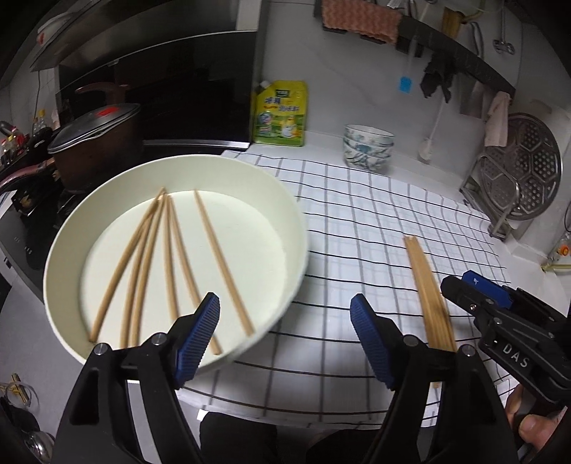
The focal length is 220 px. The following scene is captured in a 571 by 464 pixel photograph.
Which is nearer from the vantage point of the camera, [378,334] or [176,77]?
[378,334]

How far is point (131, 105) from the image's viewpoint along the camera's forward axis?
0.245 meters

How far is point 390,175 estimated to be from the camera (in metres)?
0.495

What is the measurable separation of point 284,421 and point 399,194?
44.0 cm

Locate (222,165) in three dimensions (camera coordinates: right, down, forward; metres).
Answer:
(-0.086, -0.102, 0.279)

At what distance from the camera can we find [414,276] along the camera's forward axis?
0.269m

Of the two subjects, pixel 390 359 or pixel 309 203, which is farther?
pixel 309 203

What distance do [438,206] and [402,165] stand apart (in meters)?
0.189

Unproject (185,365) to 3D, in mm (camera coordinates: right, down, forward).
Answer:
(-37, 46, 65)

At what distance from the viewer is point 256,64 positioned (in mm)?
369

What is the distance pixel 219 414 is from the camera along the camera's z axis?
13.5 centimetres

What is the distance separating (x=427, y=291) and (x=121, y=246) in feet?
1.330

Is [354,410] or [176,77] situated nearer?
[354,410]

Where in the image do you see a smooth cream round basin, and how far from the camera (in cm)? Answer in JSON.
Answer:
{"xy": [286, 200], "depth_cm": 23.3}

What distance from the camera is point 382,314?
0.225 m

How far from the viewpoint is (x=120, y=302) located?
169 mm

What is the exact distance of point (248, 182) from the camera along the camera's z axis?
27.8 cm

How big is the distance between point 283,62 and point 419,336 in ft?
1.977
